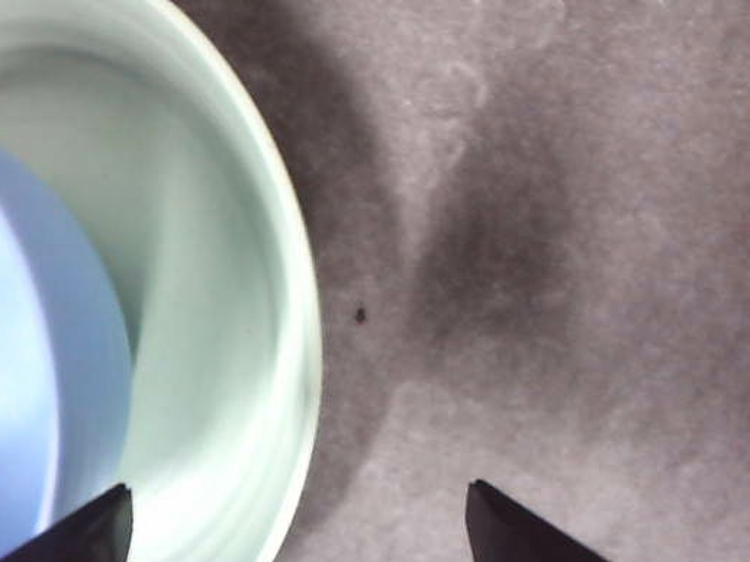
Operator: To put the plate @ 109,95 dead centre, is aiming the camera a bit more to the left the correct fix?
A) yes
B) no
Robot: A) yes
Operator: To get rid of the part of the plate @ 109,95 with a single half-width crop, which side should I cut away, right or left?
A) right
B) left
Robot: B) left
